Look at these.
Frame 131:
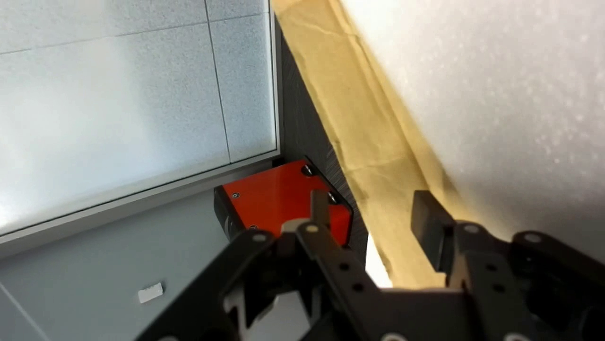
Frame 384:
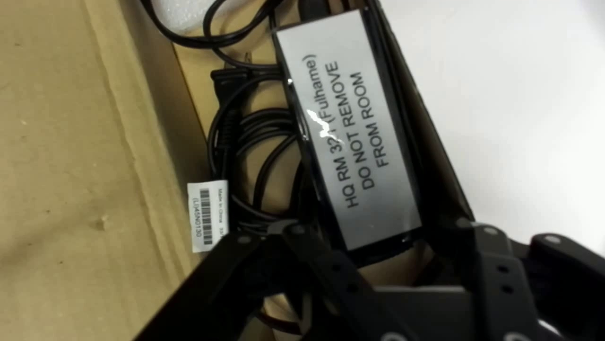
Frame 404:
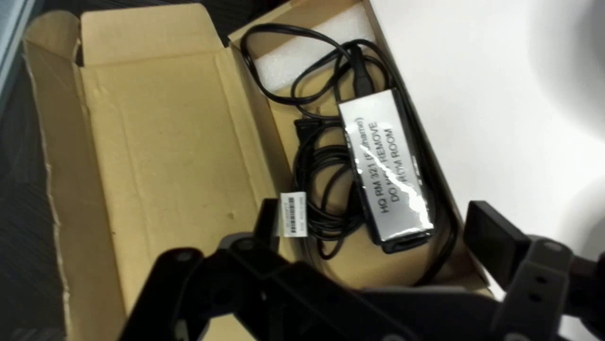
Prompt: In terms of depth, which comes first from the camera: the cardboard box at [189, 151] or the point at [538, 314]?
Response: The point at [538, 314], I think.

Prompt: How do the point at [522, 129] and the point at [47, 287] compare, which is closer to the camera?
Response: Should be the point at [522, 129].

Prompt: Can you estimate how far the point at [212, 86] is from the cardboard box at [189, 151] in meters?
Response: ~0.06 metres

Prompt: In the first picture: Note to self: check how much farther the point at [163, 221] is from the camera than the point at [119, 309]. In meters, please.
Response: Around 0.48 metres, I think.

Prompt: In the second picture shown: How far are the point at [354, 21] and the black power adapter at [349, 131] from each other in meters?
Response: Looks like 0.05 metres.

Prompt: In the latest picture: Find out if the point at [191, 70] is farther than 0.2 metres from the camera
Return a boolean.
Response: true

